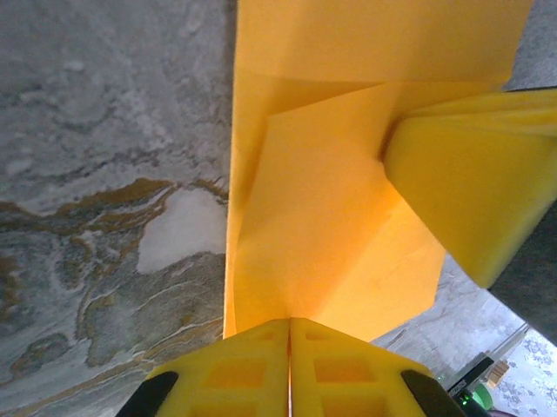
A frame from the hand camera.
How much further from the camera does the spot at x=337, y=314 appear to be than the spot at x=318, y=91? Report lengths in inches.
2 inches.
What's the range from the camera to the spot at x=336, y=211?
[A] 1 inch
[B] 2 inches
[C] 8 inches
[D] 4 inches
D
Camera-to-spot at x=534, y=105 range?
[A] 2 inches
[B] 3 inches
[C] 1 inch
[D] 5 inches
B
